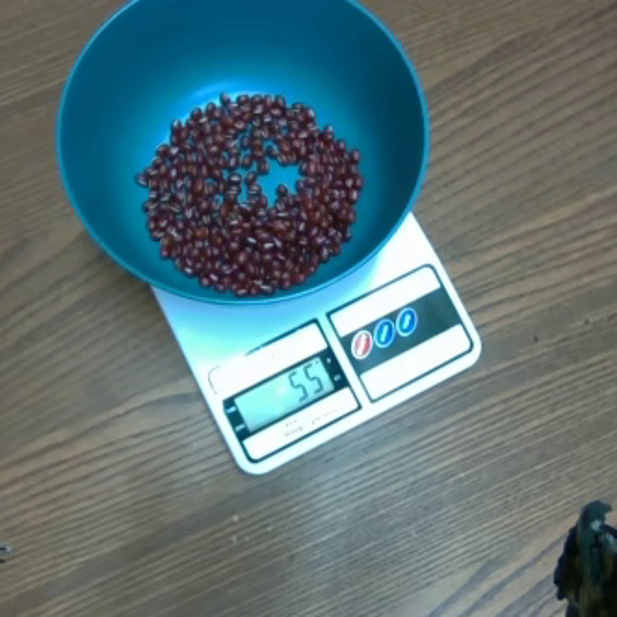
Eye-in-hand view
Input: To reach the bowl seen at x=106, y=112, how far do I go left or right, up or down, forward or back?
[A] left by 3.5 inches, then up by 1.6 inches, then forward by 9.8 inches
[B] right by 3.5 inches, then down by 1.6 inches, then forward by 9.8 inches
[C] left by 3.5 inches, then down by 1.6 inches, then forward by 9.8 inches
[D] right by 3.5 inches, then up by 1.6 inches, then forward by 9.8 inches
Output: A
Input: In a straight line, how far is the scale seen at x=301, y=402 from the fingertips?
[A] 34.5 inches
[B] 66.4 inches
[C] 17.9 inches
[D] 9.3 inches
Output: D
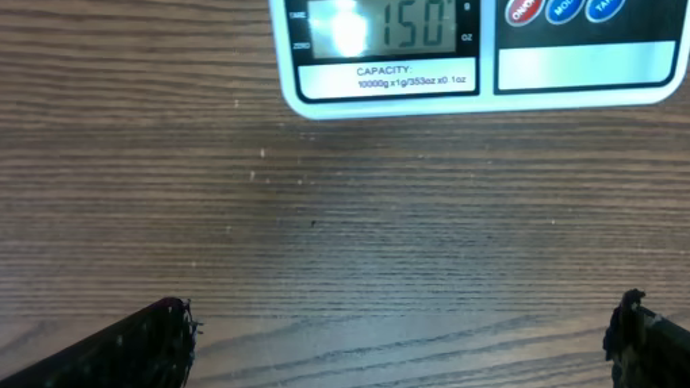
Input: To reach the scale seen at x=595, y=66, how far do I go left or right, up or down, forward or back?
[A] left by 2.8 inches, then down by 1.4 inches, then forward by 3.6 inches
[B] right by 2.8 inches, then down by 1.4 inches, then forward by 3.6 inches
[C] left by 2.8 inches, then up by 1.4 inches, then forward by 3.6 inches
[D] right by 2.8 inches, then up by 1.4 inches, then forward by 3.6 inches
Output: D
